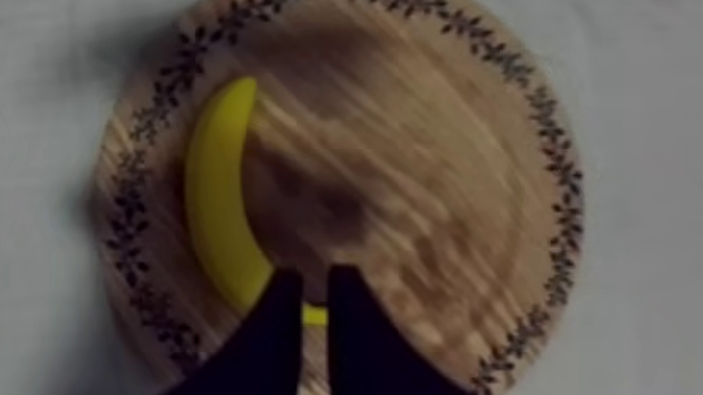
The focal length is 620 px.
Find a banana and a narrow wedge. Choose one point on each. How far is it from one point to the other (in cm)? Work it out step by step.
Banana: pixel (213, 186), depth ~ 31.5 cm
Narrow wedge: pixel (224, 229), depth ~ 31.4 cm
Offset across the image ~ 2.3 cm
Depth offset = 31.5 - 31.4 = 0.1 cm
Straight-line distance = sqrt(offset across the image**2 + depth offset**2) = sqrt(2.3**2 + 0.1**2) = 2.3 cm
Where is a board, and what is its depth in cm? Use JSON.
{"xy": [424, 148], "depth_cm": 37.3}
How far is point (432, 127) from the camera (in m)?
0.376
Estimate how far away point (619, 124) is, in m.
0.411
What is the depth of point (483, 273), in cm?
37.3
